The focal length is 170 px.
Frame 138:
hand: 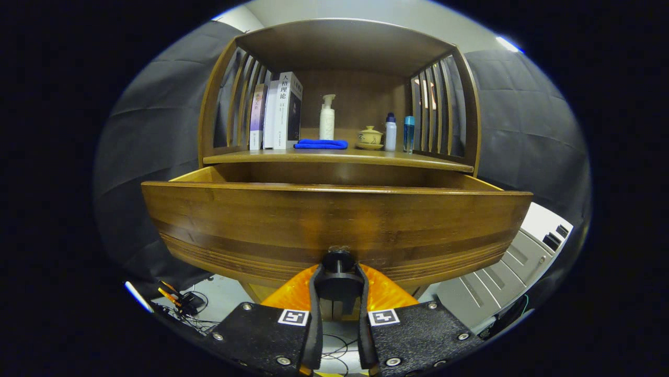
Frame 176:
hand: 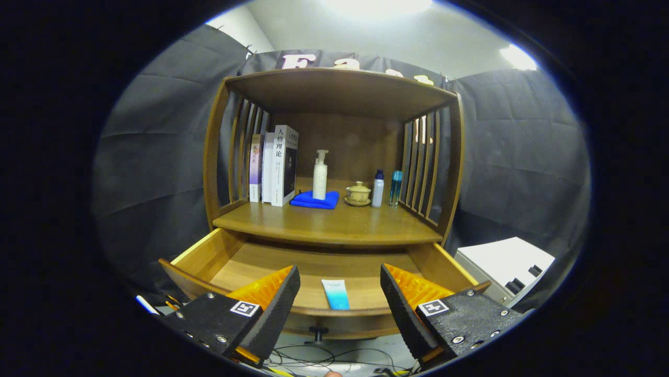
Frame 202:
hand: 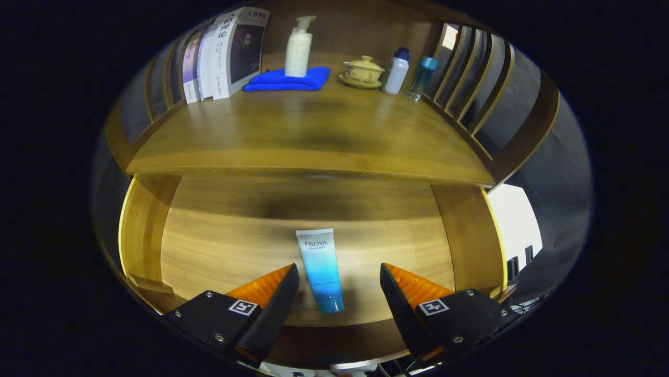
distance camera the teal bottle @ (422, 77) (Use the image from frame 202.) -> Around 24.1 cm.
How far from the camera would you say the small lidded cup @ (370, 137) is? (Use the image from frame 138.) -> Approximately 45.6 cm.
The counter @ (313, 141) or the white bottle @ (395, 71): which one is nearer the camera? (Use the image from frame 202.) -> The counter, it seems.
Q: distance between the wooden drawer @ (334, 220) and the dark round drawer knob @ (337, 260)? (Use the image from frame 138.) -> roughly 3.9 cm
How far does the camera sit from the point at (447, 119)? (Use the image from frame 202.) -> 25.2 cm from the camera.
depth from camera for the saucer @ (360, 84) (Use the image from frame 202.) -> About 24.4 cm from the camera.
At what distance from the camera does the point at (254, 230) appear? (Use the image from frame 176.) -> About 31.1 cm from the camera.
